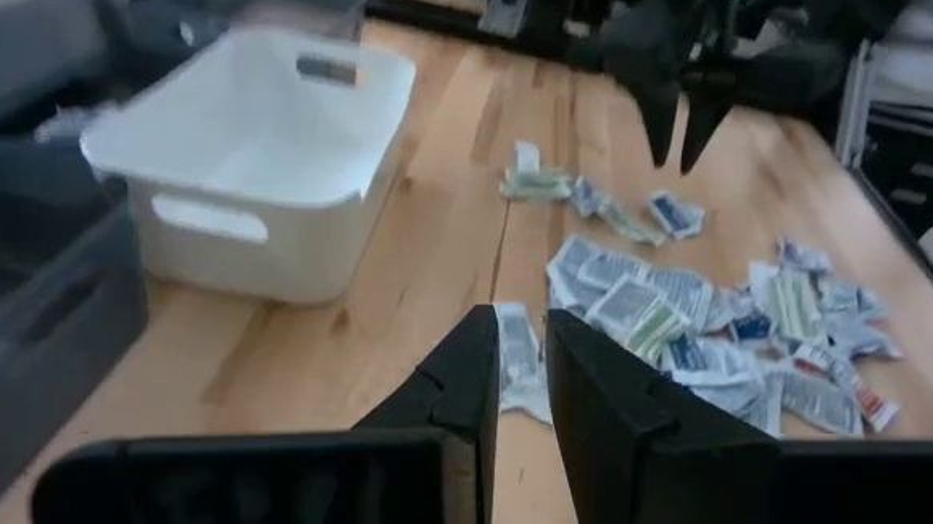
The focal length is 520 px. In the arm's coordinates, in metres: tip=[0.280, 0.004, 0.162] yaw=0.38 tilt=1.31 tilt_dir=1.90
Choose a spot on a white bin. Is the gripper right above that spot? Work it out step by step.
White bin: at (252, 147)
Where the gripper would land: below the image
Gap right in the image ≈ -0.180 m
Gap up in the image ≈ 0.321 m
Image right, in the arm's axes = (cos(yaw), sin(yaw)) = (cos(0.38), sin(0.38)) = (0.929, 0.371)
Image up, in the arm's axes = (-sin(yaw), cos(yaw)) = (-0.371, 0.929)
Move = gap right × image right + gap up × image up = -0.180 × (0.929, 0.371) + 0.321 × (-0.371, 0.929) = (-0.286, 0.231) m
Goal = tip + move = (0.280, 0.004) + (-0.286, 0.231) = (-0.006, 0.235) m
Distance to move = √((-0.286)² + 0.231²) = 0.368 m
Lined up (within 0.02 m)? 0.368 ≥ 0.02, so no
